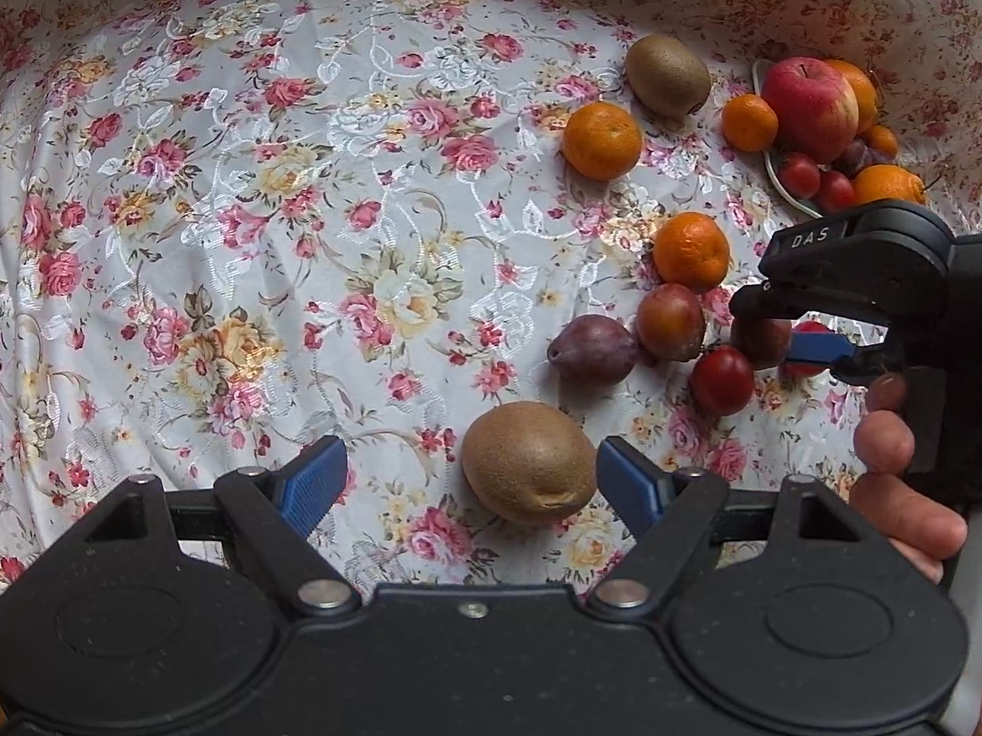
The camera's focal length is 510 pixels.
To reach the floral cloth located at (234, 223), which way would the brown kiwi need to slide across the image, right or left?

left

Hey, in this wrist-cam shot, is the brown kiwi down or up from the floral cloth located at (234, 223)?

down

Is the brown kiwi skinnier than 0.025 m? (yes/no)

no

